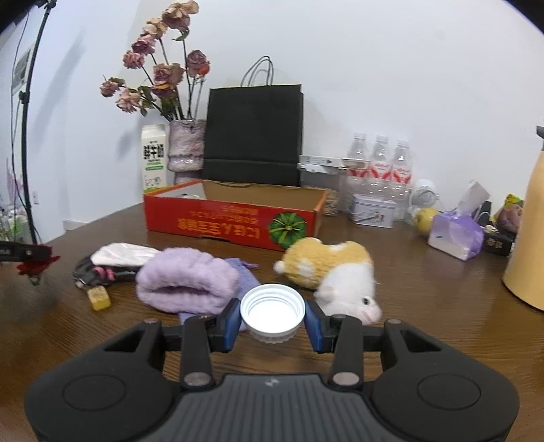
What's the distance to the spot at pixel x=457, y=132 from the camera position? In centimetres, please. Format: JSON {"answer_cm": 54.9}
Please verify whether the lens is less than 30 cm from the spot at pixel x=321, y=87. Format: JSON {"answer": false}
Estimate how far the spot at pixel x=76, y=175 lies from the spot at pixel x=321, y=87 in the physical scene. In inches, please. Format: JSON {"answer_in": 44.6}
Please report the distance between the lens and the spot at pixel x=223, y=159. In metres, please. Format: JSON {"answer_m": 0.631}
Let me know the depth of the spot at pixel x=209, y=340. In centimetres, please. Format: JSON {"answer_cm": 9.0}
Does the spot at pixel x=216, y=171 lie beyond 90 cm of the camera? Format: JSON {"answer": false}
